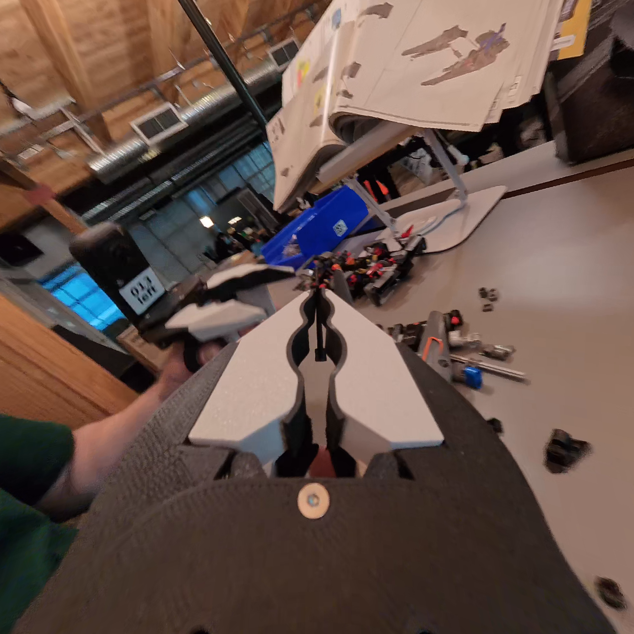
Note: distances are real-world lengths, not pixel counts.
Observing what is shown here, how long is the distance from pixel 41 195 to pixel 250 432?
19.260ft

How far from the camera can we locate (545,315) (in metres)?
0.21

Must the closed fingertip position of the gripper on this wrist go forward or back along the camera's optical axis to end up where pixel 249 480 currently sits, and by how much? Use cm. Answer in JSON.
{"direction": "back", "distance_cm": 10.0}

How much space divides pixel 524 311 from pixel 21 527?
19.22 inches

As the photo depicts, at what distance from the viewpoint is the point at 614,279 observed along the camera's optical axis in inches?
7.82

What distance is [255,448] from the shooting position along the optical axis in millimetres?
65

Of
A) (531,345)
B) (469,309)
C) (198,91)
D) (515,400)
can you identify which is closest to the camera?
(515,400)

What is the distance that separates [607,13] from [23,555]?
0.74m

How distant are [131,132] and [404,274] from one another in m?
5.83

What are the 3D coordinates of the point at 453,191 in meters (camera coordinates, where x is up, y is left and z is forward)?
(0.253, -0.274, 0.534)

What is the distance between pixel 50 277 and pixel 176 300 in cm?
677.1

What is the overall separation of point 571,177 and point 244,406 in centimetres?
46.9

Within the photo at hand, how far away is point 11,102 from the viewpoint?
292.2 cm

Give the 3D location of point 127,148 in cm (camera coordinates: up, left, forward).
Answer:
(248.0, 278.1, 391.3)

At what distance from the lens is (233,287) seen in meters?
0.25

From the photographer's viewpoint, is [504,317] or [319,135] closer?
[504,317]

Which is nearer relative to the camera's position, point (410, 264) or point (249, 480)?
point (249, 480)

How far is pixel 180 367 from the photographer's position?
10.62 inches

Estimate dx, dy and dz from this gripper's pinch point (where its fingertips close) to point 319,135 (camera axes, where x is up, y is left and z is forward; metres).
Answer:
(0.268, -0.004, 0.263)

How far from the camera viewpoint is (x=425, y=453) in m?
0.06

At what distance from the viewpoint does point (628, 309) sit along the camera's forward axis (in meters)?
0.18

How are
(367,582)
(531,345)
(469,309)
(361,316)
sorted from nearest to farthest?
(367,582) < (361,316) < (531,345) < (469,309)

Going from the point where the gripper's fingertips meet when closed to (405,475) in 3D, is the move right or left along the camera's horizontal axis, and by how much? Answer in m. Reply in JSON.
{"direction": "right", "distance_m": 0.019}

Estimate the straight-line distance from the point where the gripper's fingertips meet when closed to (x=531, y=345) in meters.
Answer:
0.17

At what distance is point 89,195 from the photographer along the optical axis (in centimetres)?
465.8

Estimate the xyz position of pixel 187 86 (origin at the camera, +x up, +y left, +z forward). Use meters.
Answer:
(3.834, 2.157, 4.415)

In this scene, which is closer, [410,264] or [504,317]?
[504,317]
